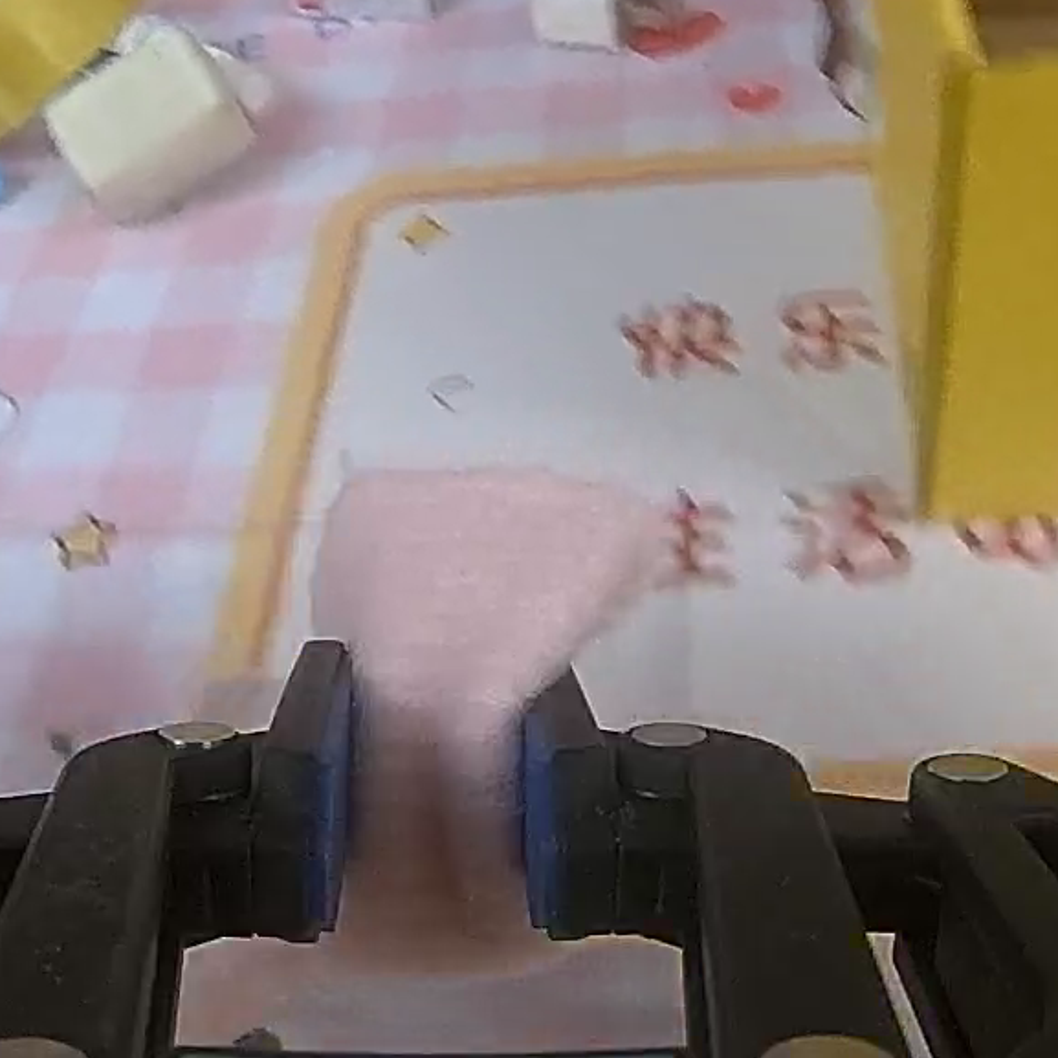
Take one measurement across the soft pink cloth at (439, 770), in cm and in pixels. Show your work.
Real span ≈ 5.3 cm
Edge pixels: (397, 970), (504, 472)
Span in pixels = √((504 − 397)² + (970 − 472)²) = 509 px
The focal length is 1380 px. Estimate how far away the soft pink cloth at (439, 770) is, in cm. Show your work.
Depth = focal length × real span / span in pixels = 1380 × 5.3 / 509 = 14.4 cm
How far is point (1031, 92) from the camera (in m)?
0.199
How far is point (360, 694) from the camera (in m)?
0.124
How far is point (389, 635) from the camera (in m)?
0.129
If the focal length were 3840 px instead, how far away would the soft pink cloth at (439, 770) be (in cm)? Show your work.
Depth = focal length × real span / span in pixels = 3840 × 5.3 / 509 = 40.0 cm
